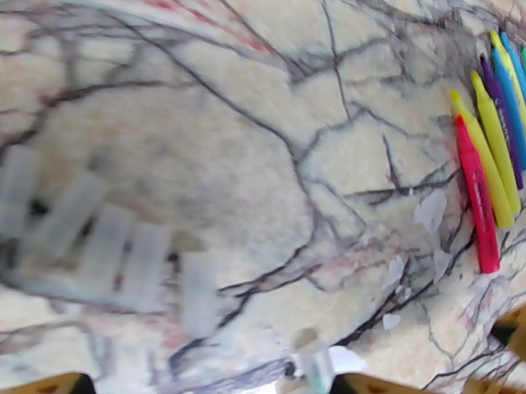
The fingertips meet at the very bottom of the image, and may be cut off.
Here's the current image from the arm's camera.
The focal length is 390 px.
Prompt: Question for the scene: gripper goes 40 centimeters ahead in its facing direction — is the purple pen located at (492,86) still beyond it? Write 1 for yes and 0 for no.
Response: 0

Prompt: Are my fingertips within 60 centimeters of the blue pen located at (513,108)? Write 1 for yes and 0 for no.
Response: 1

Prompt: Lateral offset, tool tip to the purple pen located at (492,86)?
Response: Right: 24.3 centimeters

